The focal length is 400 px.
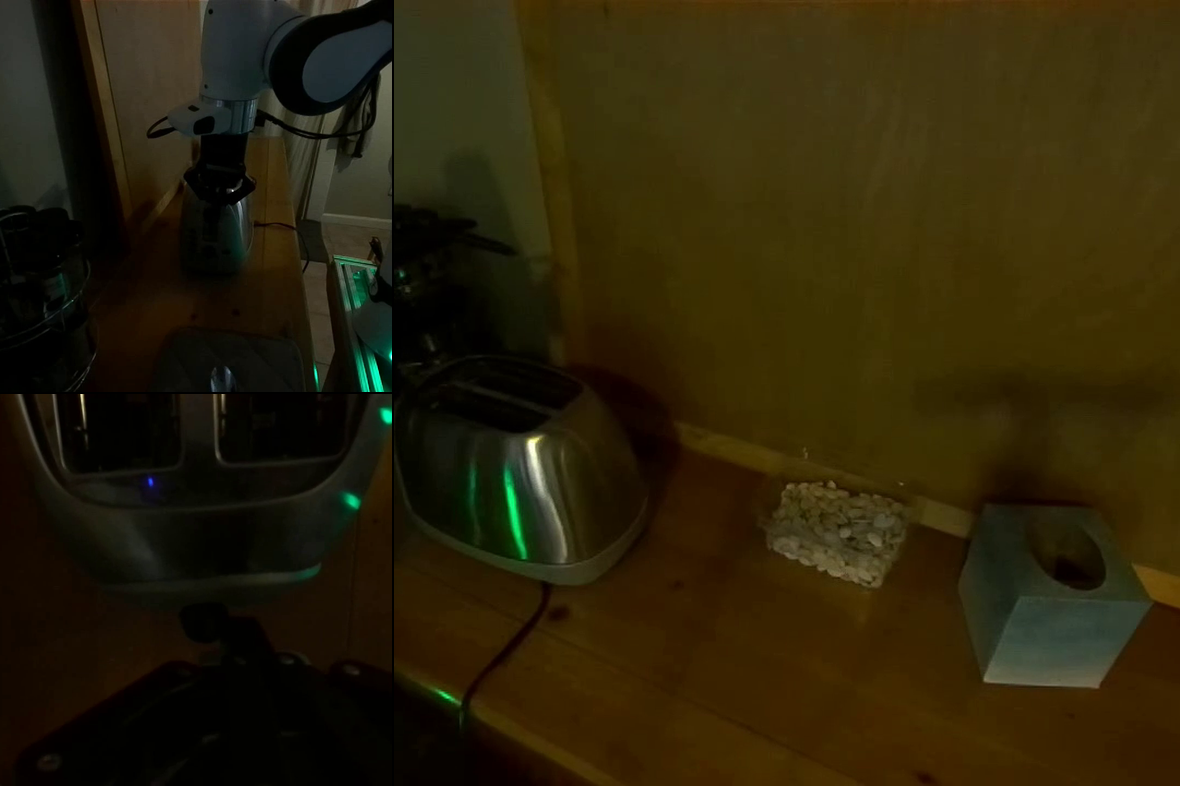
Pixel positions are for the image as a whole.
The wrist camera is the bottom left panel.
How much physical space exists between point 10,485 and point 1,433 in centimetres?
3.7

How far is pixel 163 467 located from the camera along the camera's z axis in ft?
0.425

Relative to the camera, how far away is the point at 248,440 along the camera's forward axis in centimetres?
13.3

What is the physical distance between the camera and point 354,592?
0.315 metres

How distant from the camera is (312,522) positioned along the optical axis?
13.4 cm

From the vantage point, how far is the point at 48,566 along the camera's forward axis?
0.312 m

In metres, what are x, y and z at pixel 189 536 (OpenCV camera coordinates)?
(-0.002, -0.018, 0.131)

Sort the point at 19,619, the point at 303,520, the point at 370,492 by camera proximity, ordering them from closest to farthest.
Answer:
the point at 303,520, the point at 370,492, the point at 19,619

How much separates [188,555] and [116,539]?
0.025 metres

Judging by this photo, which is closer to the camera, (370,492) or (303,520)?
(303,520)

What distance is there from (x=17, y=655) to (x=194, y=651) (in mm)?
149

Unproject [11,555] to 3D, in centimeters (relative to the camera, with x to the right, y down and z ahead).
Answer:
(-14.7, -2.8, 31.0)

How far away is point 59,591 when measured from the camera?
12.44 inches

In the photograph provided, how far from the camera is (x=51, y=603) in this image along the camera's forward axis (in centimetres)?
31.8

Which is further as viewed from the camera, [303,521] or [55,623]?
[55,623]

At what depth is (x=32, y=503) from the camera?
0.987 ft

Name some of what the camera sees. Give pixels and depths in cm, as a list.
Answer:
- dark knob [203,622]: 16.4 cm

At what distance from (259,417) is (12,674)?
0.297 m
